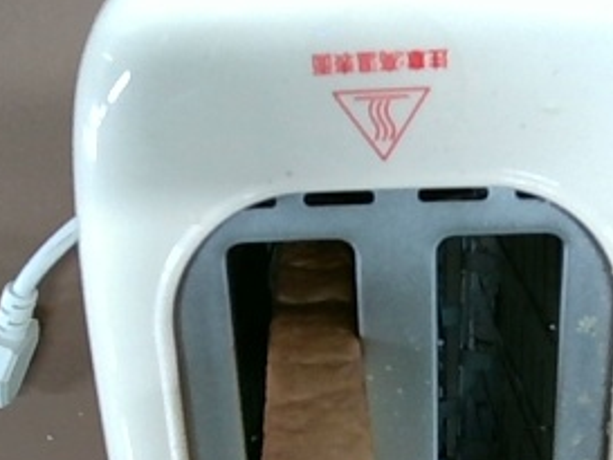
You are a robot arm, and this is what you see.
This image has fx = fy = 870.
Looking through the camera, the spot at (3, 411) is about 365 millimeters away.
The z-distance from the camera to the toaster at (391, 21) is 156 millimeters.
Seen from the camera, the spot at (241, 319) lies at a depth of 181 millimeters.
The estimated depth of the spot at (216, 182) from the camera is 165 millimeters.
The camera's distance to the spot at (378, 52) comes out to 157 millimeters.
